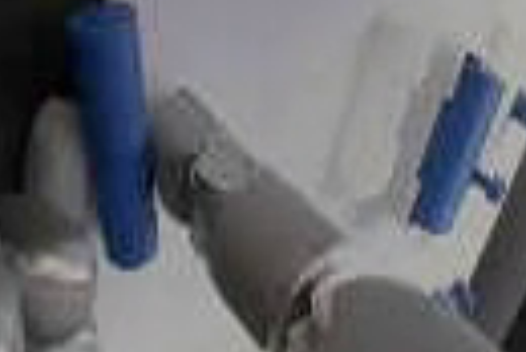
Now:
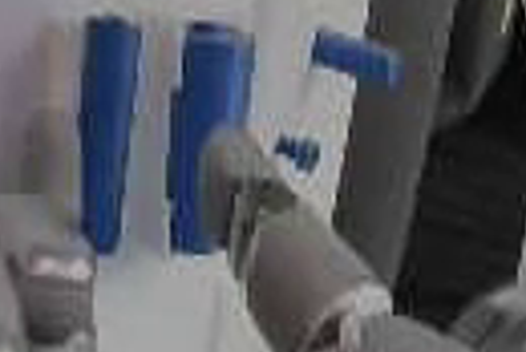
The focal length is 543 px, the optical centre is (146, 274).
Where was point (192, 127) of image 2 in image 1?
[452, 127]
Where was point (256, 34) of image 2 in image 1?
[483, 75]
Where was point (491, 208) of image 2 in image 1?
out of view
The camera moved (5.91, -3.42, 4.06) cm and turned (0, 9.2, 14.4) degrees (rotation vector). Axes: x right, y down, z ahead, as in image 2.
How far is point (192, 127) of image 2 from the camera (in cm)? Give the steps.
Same point in image 1: (452, 127)
Lens distortion: too large to triangulate
Estimated depth: about 16.6 cm
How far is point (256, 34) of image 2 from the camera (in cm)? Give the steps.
Same point in image 1: (483, 75)
Lens distortion: too large to triangulate
Estimated depth: about 22.1 cm
